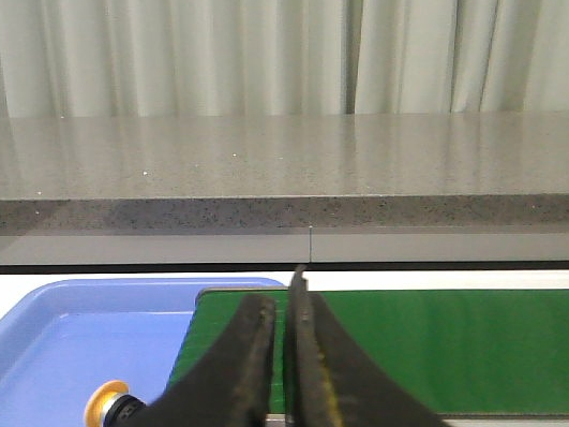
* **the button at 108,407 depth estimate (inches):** 14.6
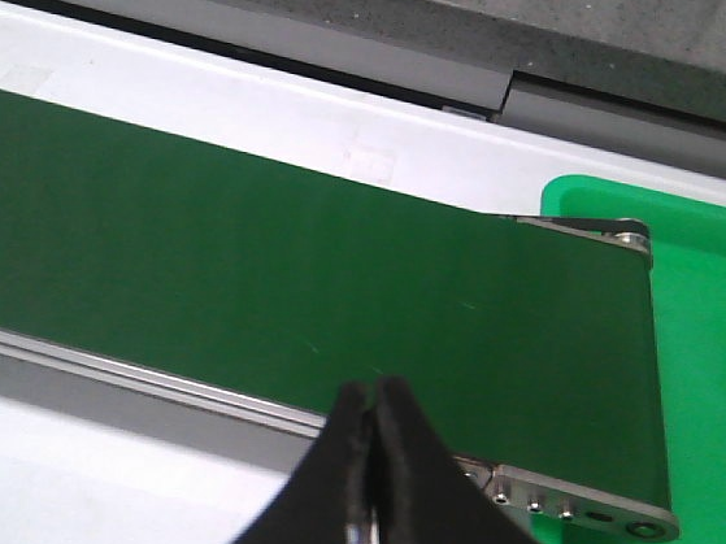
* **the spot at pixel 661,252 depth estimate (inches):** 18.1
